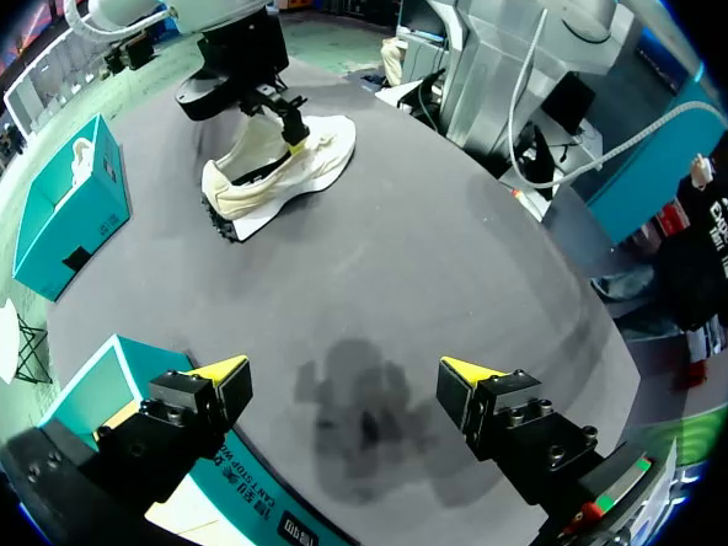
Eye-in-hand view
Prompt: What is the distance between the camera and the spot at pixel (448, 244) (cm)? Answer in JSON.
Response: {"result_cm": 38.9}

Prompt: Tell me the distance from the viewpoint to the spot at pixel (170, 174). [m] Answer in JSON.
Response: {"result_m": 0.394}

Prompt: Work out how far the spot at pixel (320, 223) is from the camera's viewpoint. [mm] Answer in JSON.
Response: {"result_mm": 379}

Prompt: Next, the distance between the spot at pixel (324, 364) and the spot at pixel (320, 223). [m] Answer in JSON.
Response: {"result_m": 0.202}

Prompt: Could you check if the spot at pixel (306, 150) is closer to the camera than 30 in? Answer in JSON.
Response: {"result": true}

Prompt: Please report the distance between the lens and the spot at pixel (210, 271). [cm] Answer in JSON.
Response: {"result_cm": 33.1}

